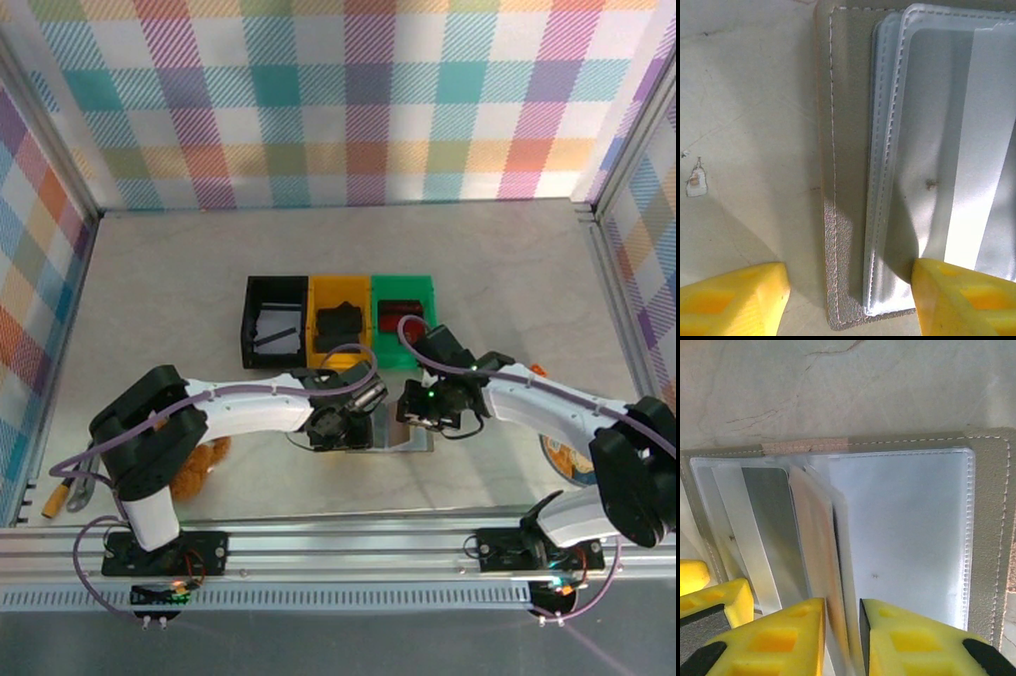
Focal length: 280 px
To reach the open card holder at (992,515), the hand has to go right.
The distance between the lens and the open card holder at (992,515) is 9.8 cm.
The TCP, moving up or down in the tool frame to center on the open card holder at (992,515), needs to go 2.7 cm up.
